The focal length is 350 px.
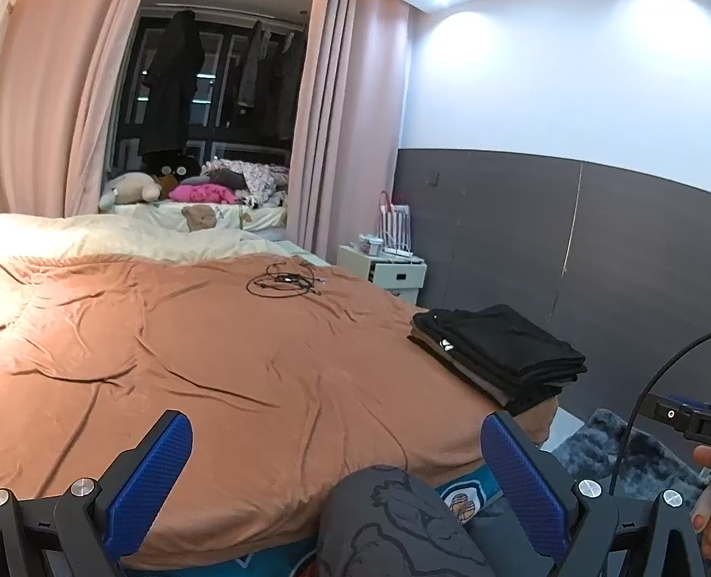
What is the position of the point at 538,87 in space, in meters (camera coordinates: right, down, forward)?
(0.976, -1.067, 1.428)

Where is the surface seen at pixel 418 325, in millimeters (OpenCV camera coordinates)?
(156, 89, 843)

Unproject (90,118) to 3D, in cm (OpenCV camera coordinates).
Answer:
(-124.9, -85.5, 116.5)

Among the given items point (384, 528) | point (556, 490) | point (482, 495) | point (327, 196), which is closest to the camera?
point (556, 490)

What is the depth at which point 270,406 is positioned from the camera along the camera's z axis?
53.8 cm

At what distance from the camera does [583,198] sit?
4.353 ft

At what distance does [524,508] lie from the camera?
3.03 inches

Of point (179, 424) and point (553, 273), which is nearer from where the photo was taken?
point (179, 424)

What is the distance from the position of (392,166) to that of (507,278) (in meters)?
1.124

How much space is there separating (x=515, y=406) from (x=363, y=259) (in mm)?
1476

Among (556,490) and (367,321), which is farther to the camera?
(367,321)

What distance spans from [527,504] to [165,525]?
387mm

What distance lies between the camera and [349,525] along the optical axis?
316 millimetres

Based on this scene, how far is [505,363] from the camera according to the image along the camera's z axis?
622mm

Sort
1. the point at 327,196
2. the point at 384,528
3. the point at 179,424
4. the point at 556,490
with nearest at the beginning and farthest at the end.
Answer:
the point at 556,490 < the point at 179,424 < the point at 384,528 < the point at 327,196

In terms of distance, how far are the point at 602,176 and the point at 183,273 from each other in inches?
70.58

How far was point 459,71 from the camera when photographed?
1.831 metres

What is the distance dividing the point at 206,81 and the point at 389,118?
59.42 inches

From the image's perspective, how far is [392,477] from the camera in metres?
0.365

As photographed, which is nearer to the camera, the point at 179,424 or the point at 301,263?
the point at 179,424

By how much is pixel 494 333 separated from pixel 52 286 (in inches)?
51.66

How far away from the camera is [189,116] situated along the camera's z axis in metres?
1.942

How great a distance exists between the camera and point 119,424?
400 millimetres
